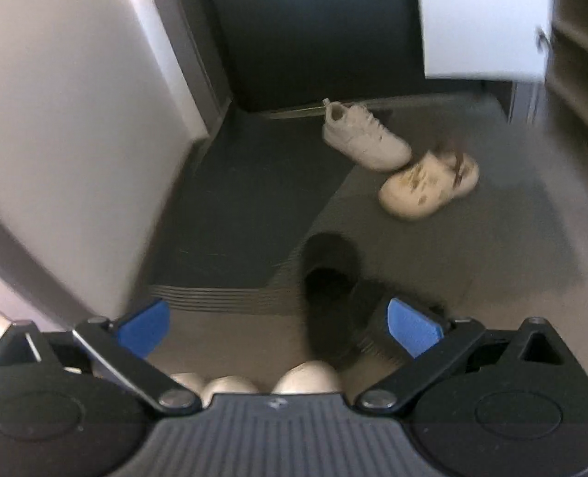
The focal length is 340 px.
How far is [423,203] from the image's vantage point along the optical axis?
700mm

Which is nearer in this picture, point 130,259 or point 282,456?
point 282,456

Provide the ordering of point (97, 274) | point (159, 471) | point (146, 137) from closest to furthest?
point (159, 471) → point (97, 274) → point (146, 137)

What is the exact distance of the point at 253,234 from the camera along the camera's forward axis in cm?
80.3

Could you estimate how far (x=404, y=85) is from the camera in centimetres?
102.0

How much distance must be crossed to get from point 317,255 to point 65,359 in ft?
1.975

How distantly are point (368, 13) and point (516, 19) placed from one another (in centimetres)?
44.2

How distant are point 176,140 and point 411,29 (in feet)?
2.600

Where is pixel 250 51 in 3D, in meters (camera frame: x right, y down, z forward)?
(-0.137, -0.598, 0.981)

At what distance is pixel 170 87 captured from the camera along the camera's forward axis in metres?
0.890

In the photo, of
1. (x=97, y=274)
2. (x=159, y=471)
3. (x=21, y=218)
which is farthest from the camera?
(x=97, y=274)

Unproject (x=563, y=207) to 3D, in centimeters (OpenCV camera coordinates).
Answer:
(65.5, -6.4, 64.4)

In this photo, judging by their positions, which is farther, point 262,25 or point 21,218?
point 262,25

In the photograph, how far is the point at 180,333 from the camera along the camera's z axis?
2.184 ft

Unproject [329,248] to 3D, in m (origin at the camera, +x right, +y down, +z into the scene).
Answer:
(0.069, 0.019, 0.666)

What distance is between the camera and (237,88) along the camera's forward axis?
1086 millimetres

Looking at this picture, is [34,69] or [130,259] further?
[130,259]

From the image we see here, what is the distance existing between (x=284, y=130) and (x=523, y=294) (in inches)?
32.59

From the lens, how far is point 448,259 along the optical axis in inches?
25.43

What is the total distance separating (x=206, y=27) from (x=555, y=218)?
1.071m

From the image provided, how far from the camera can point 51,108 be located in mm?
478

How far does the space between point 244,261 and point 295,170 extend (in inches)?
12.21

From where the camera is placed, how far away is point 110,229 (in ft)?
2.137
